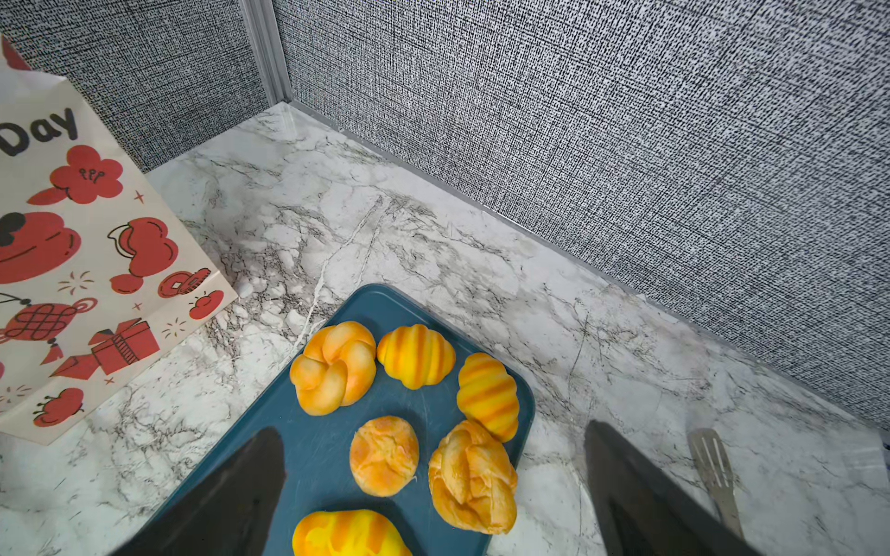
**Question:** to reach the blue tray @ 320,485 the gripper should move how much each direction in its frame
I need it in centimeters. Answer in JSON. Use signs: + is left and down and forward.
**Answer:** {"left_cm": 11.5, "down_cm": 23.1, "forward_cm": 12.5}

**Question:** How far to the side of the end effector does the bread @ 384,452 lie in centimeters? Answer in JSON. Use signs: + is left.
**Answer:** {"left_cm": 4.9}

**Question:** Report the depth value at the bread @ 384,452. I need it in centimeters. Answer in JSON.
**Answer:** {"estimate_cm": 30.0}

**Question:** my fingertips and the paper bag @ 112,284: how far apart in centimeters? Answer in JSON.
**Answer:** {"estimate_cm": 33.3}

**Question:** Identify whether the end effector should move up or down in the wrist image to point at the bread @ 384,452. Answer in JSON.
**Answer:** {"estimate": "down"}

